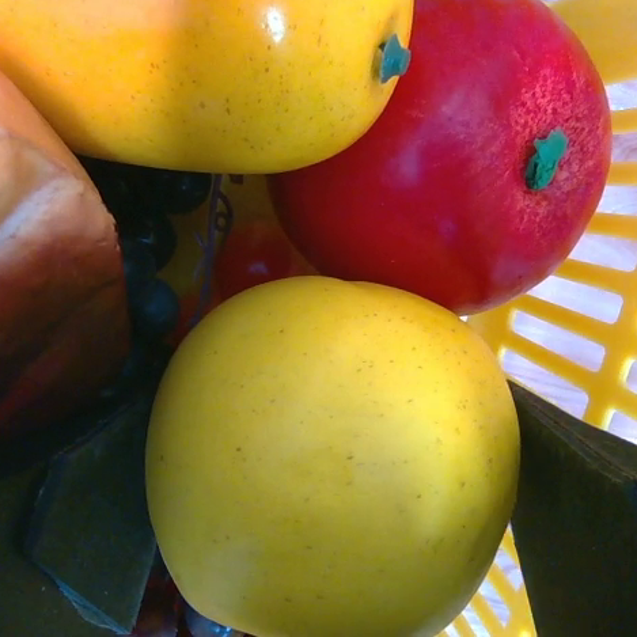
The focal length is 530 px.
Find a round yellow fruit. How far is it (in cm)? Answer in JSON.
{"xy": [330, 448], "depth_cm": 8.4}
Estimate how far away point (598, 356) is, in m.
0.156
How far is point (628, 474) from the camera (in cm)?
8.0
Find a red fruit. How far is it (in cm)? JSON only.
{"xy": [439, 148], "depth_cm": 9.6}
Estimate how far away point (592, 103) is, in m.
0.104
